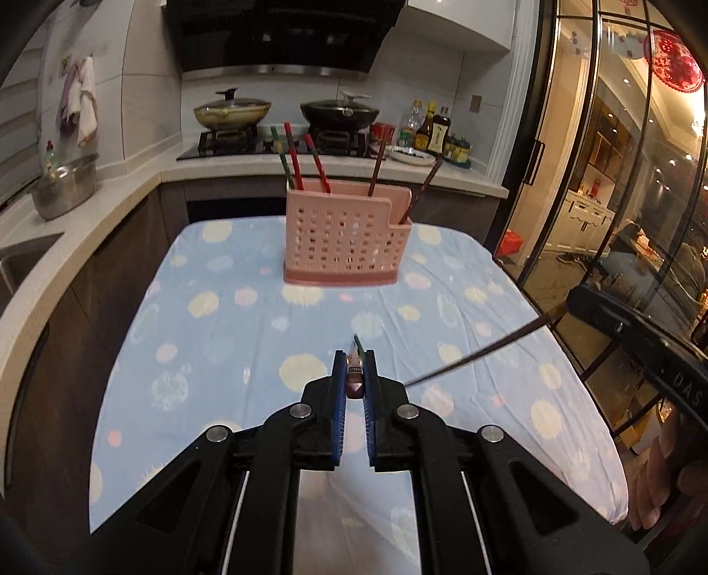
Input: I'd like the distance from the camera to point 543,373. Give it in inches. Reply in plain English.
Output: The camera is 13.1 inches from point 543,373.
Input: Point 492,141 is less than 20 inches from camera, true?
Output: No.
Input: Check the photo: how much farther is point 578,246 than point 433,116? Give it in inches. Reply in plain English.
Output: Around 63.9 inches, I think.
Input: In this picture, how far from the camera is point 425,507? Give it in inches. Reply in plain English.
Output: 1.7 inches or so.
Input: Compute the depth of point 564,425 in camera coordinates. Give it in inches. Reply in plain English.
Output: Roughly 10.2 inches from the viewpoint.
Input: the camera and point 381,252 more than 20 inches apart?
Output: No.
